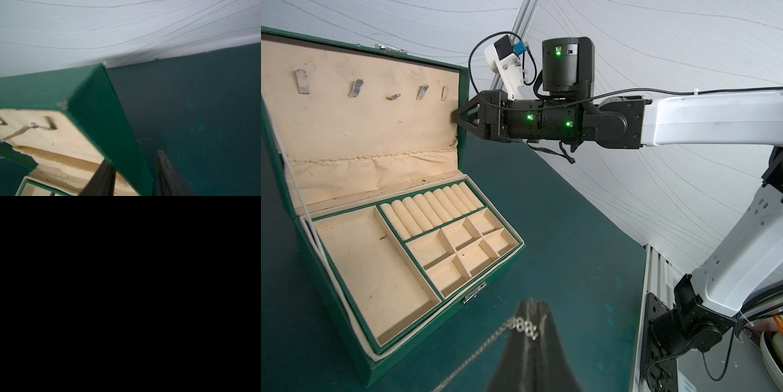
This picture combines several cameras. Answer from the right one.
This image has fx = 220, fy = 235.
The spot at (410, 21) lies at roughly 476 mm from the camera.
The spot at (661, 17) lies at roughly 513 mm from the camera.
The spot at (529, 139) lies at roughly 326 mm from the camera.
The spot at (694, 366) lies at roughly 433 mm from the camera.
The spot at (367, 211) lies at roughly 283 mm from the camera.
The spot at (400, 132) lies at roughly 301 mm from the camera.
